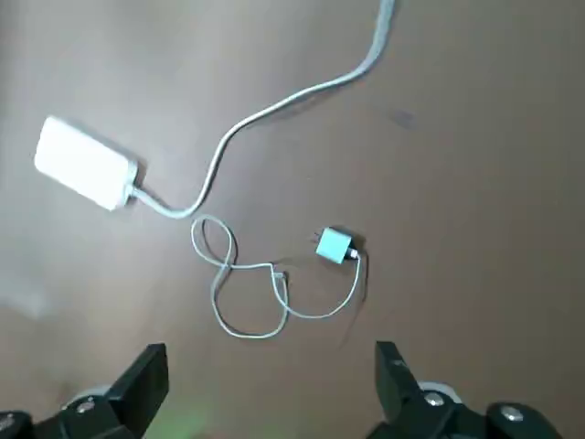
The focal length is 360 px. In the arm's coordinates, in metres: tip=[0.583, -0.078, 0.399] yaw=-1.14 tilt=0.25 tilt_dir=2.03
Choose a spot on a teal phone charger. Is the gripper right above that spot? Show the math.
Teal phone charger: at (336, 246)
Where the gripper would land: (354, 225)
Error right in the image ≈ -0.023 m
Error up in the image ≈ -0.029 m
Image right, in the arm's axes = (cos(yaw), sin(yaw)) = (cos(-1.14), sin(-1.14)) = (0.418, -0.909)
Image up, in the arm's axes = (-sin(yaw), cos(yaw)) = (0.909, 0.418)
Move = error right · image right + error up · image up = -0.023 · (0.418, -0.909) + (-0.029) · (0.909, 0.418) = (-0.036, 0.009) m
New position = tip + move = (0.583, -0.078) + (-0.036, 0.009) = (0.547, -0.069) m
Distance to move = √((-0.036)² + 0.009²) = 0.037 m
Lined up (within 0.02 m)? 0.037 ≥ 0.02, so no
